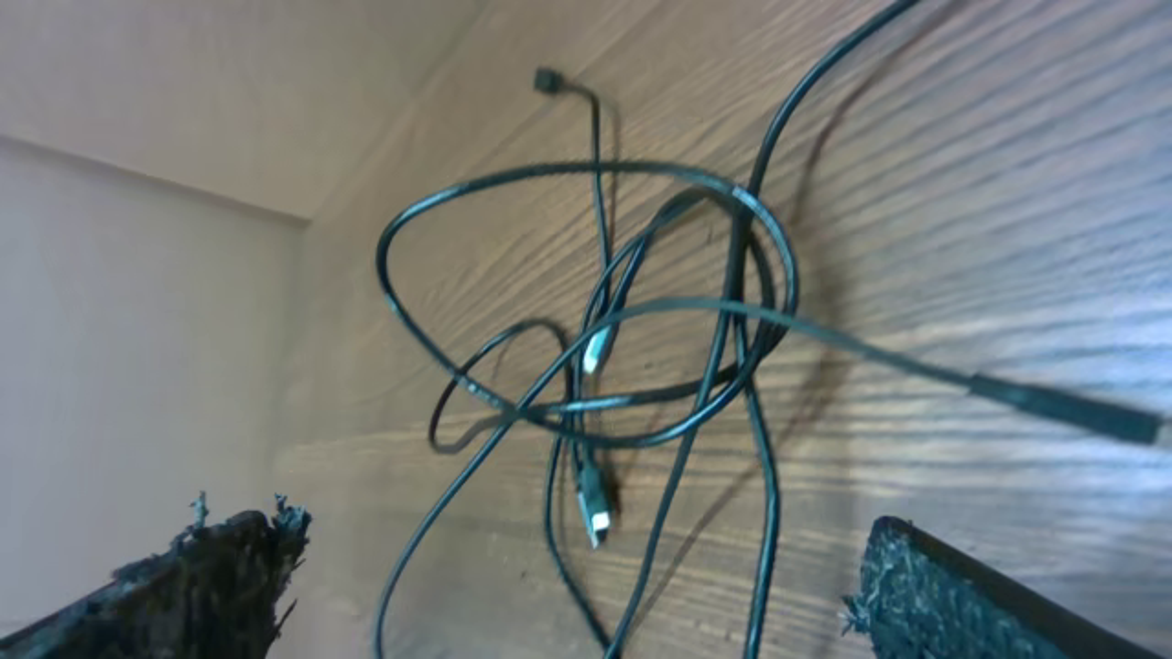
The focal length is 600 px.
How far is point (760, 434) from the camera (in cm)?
23.8
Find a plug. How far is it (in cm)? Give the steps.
Location: (592, 493)
Endpoints: (584, 465), (603, 540)
Size in pixels = sqrt((603 - 584)**2 + (540 - 465)**2) = 77 px
Real size ~ 3.9 cm
Depth = focal length * real size / size in pixels = 600 * 3.9 / 77 = 30.4 cm
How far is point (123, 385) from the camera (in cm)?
86.5
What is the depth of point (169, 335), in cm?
91.2
